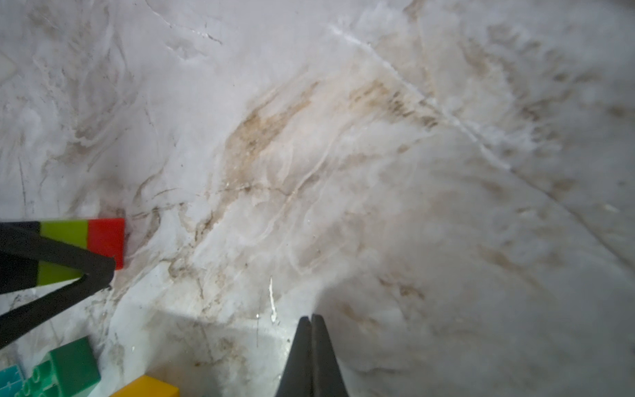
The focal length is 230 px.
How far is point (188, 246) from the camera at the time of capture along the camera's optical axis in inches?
5.08

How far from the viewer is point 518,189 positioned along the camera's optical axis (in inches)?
3.01

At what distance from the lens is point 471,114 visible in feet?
0.27

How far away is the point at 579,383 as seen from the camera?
0.07 metres

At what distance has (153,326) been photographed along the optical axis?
138 mm

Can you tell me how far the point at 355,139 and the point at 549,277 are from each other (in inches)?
2.95

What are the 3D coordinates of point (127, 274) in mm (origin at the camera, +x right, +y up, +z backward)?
(-124, -46, -149)

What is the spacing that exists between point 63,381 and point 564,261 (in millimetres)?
262

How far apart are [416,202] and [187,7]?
0.541ft

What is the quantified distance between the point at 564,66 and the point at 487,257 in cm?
6.0

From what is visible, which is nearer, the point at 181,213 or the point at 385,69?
the point at 385,69

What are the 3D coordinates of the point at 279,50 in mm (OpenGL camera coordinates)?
(-19, 67, -111)

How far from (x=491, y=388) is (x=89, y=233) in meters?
0.20

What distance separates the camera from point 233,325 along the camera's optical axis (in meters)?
0.12

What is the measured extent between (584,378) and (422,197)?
6.5cm

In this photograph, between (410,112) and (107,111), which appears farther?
(107,111)

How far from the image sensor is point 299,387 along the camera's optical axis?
0.203 feet

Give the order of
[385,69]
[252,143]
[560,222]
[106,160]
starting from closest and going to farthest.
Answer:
[560,222] < [385,69] < [252,143] < [106,160]

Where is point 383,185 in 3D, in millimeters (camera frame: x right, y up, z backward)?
(26, 5, -92)

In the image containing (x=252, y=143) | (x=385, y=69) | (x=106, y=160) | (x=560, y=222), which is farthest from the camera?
(x=106, y=160)

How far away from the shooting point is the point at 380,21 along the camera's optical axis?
0.309 feet

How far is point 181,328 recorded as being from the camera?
0.13 m
